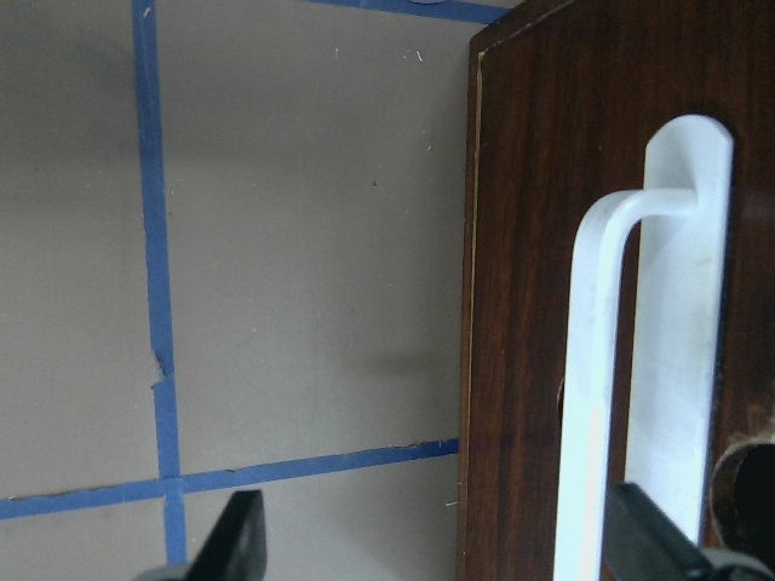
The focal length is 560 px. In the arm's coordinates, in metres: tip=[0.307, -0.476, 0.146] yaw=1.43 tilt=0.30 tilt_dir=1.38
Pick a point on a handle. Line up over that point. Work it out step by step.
Handle: pixel (682, 202)
Spot straight below the gripper: (331, 371)
Error right in the image ~ 0.066 m
Error up in the image ~ 0.083 m
Image right, in the arm's axes = (cos(yaw), sin(yaw)) = (cos(1.43), sin(1.43)) = (0.140, 0.990)
Image up, in the arm's axes = (-sin(yaw), cos(yaw)) = (-0.990, 0.140)
Move = error right * image right + error up * image up = 0.066 * (0.140, 0.990) + 0.083 * (-0.990, 0.140) = (-0.073, 0.077) m
Goal = tip + move = (0.307, -0.476) + (-0.073, 0.077) = (0.234, -0.399) m
Distance to move = sqrt((-0.073)**2 + 0.077**2) = 0.106 m
Lined up to begin with (within 0.02 m)? 0.106 >= 0.02, so no
